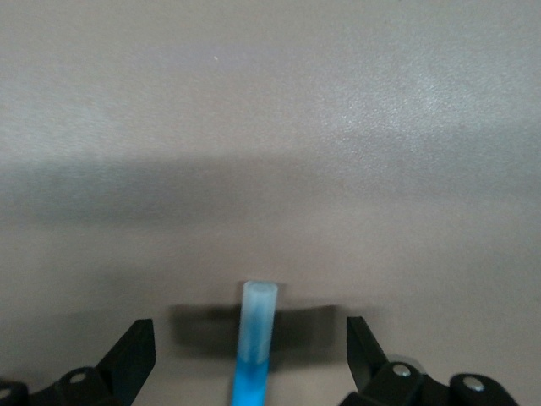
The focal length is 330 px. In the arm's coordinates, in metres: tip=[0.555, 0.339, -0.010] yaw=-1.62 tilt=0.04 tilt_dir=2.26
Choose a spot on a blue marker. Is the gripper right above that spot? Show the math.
Blue marker: at (255, 346)
Spot straight below the gripper: (250, 323)
Offset right in the image ~ 0.003 m
Offset up in the image ~ -0.004 m
Image right, in the arm's axes = (cos(yaw), sin(yaw)) = (cos(-1.62), sin(-1.62)) = (-0.049, -0.999)
Image up, in the arm's axes = (-sin(yaw), cos(yaw)) = (0.999, -0.049)
Move = offset right * image right + offset up * image up = 0.003 * (-0.049, -0.999) + (-0.004) * (0.999, -0.049) = (-0.004, -0.003) m
New position = tip + move = (0.555, 0.339) + (-0.004, -0.003) = (0.551, 0.336) m
Length of the move = sqrt((-0.004)**2 + (-0.003)**2) = 0.005 m
Lined up (within 0.02 m)? 0.005 < 0.02, so yes
